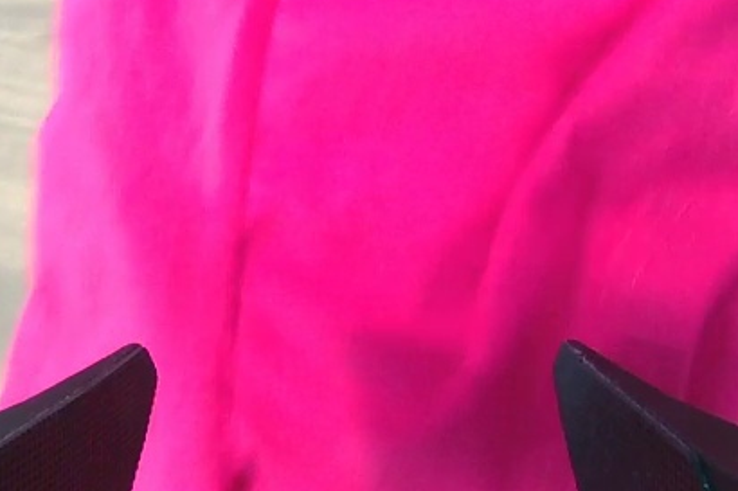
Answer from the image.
Question: How far must the arm move sideways so the gripper is aligned with the red cloth at (427, 107) (m)?
Answer: Right by 0.019 m.

Question: Estimate how much forward motion is left before the fingertips draw level with the red cloth at (427, 107). (in m)
Answer: 0.060 m.

